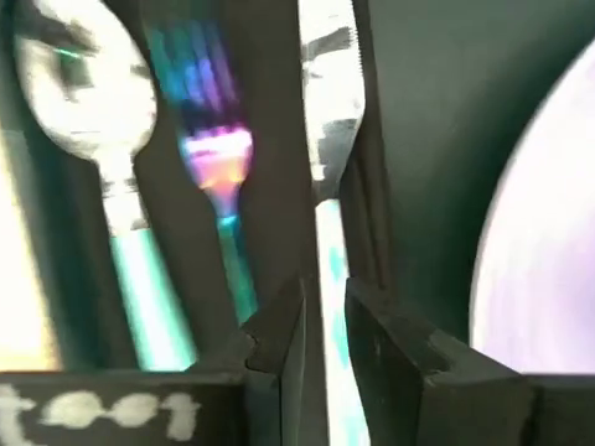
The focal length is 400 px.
alignment offset from the gripper's centerline to the fork at pixel <212, 118> ... left 4cm and up 4cm
the knife at pixel <326, 74> approach-axis distance ahead of gripper ... 5cm
EE-frame delta to the spoon at pixel <91, 74> ... left 8cm, up 6cm and forward 5cm
